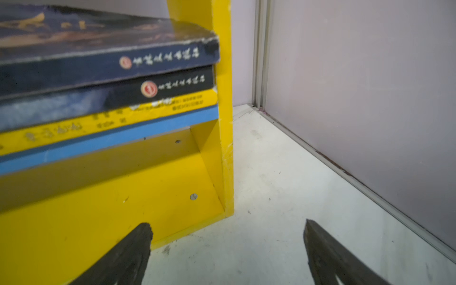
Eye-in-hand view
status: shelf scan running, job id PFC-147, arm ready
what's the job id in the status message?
PFC-147
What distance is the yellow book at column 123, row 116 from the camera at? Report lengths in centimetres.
9.1 cm.
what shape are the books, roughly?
flat and rectangular
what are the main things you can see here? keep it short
a stack of books, a yellow shelf, a white surface and gripper fingers
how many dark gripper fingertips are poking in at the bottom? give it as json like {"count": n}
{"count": 2}
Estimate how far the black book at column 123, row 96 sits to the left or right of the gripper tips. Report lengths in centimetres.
5.3 cm left.
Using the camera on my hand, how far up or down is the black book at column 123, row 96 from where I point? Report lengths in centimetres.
6.8 cm up.
